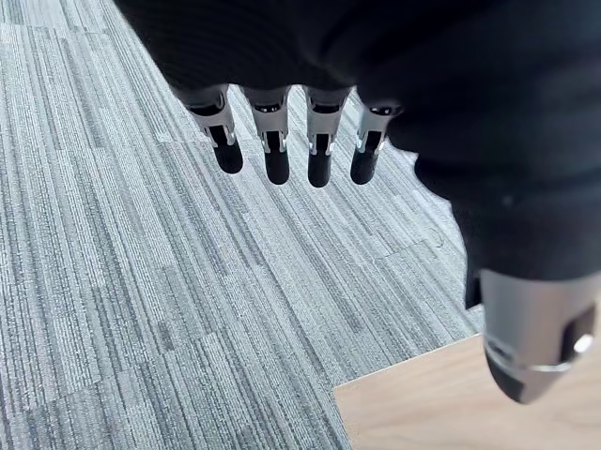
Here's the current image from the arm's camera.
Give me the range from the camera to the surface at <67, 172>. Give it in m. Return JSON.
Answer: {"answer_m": 0.548}
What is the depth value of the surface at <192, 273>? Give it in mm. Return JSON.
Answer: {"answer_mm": 531}
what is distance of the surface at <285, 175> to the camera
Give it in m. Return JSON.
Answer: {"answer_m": 0.182}
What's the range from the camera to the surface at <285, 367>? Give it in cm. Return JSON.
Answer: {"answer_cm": 50.2}
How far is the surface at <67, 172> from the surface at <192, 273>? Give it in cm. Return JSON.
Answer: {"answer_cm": 31.3}
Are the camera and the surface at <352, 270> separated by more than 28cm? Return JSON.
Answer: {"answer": true}
